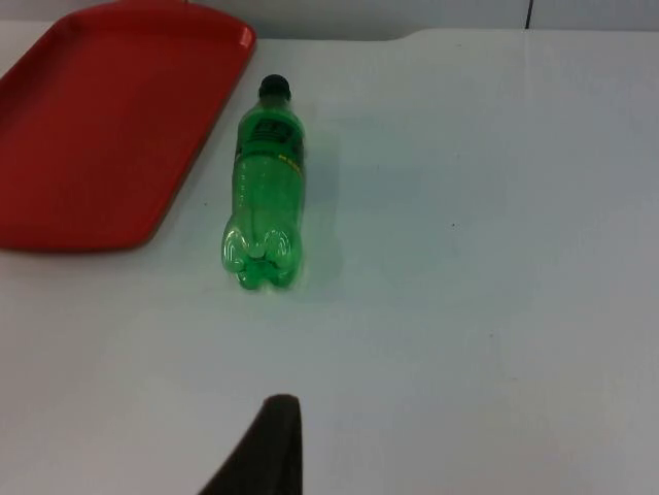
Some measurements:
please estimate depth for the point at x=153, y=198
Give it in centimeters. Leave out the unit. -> 57.0
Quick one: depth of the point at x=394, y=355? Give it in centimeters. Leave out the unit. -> 45.0
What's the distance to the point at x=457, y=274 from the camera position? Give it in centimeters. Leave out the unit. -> 49.4
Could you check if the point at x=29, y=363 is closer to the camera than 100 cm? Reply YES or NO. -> YES.
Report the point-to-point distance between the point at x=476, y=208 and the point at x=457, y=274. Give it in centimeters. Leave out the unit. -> 7.6
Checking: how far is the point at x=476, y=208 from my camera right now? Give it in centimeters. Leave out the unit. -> 53.8
